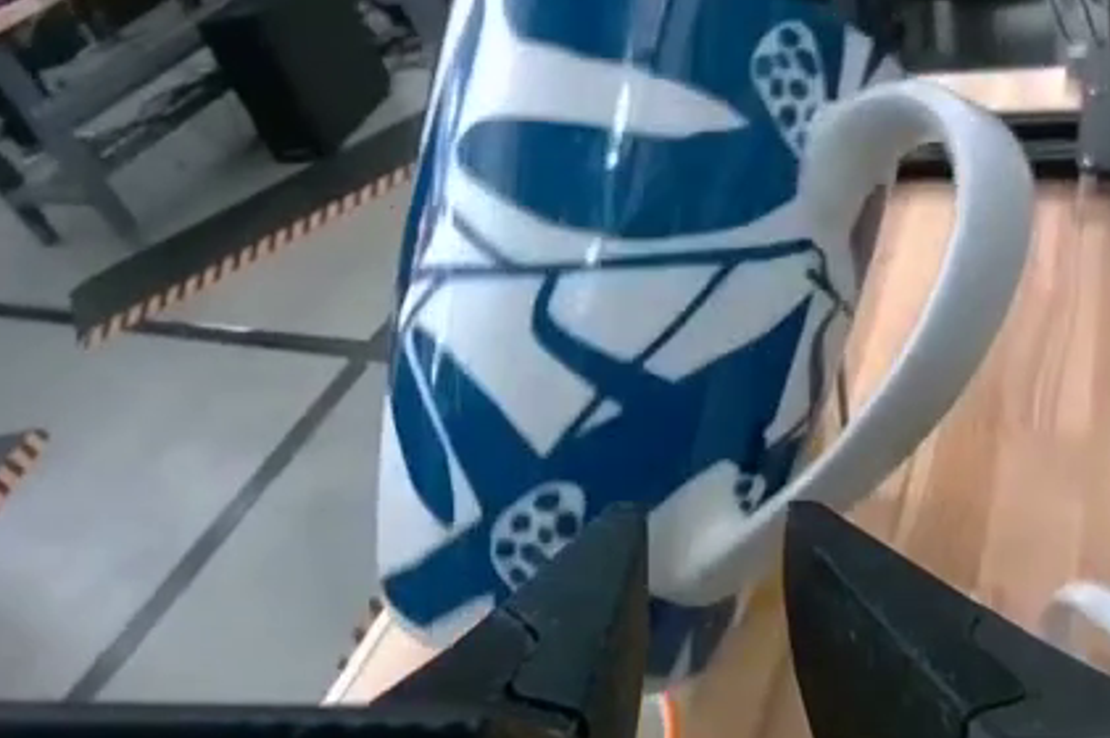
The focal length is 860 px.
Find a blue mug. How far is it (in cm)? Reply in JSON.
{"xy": [620, 307], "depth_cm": 11.5}
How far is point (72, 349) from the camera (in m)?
2.71
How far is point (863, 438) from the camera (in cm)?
11.3
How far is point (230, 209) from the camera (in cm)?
325.6
